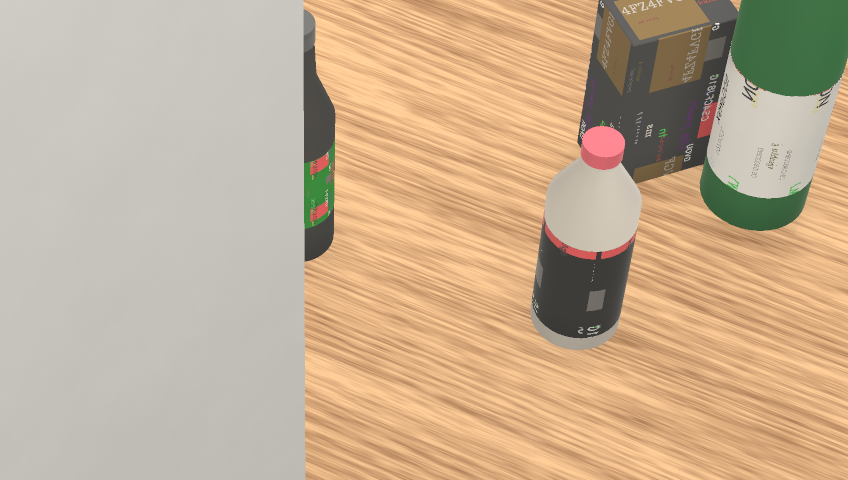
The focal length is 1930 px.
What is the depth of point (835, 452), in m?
1.432
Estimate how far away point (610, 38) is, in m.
1.500
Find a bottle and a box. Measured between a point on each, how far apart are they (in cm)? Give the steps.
Bottle: at (586, 245), depth ≈ 138.9 cm
Box: at (658, 79), depth ≈ 150.5 cm
Difference across the image ≈ 14.5 cm
Depth difference = 150.5 − 138.9 = 11.6 cm
Distance = √(difference across the image² + depth difference²) = √(14.5² + 11.6²) = 18.6 cm
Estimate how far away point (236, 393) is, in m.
1.169
